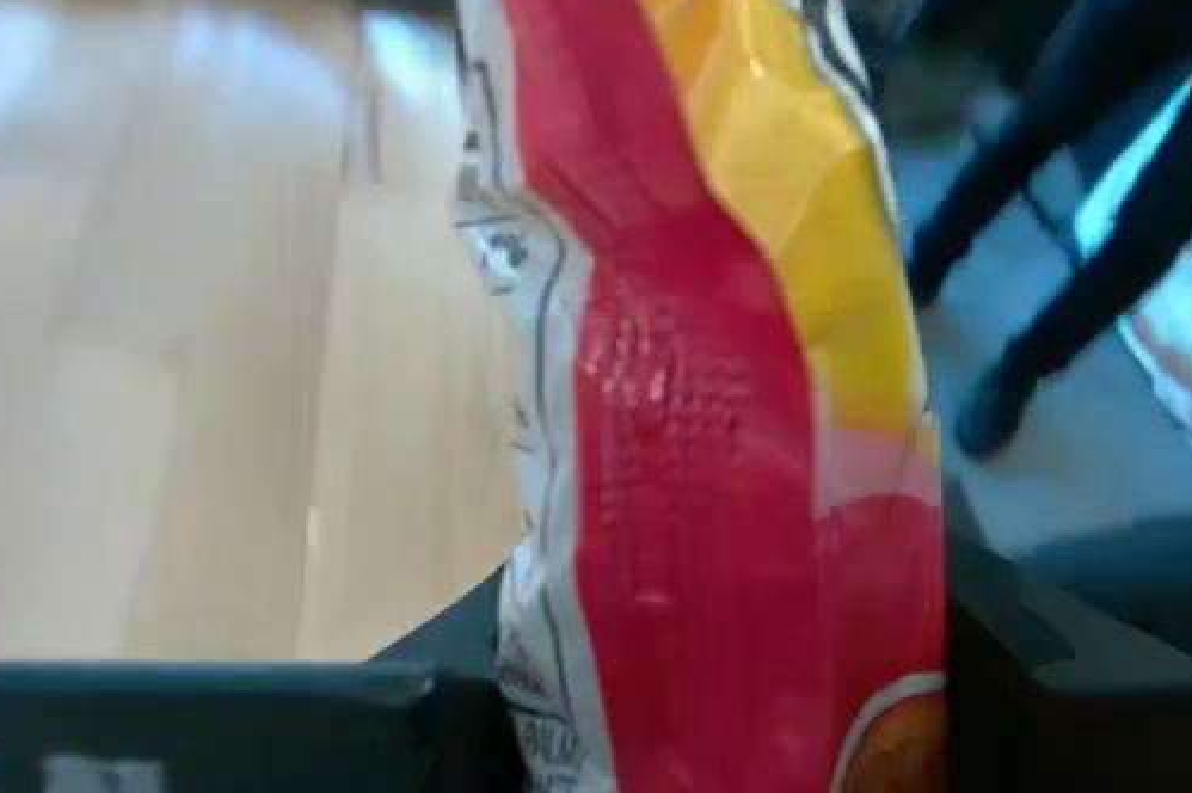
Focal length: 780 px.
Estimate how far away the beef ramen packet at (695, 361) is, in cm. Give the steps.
Actual size ≈ 3.3 cm
Edges: (522, 378), (916, 340)
Apparent size = √((916 − 522)² + (378 − 340)²) = 396 px
Depth = focal length × actual size / apparent size = 780 × 3.3 / 396 = 6.5 cm
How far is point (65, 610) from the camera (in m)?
0.23
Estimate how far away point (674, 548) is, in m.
0.06
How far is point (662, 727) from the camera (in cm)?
6.0
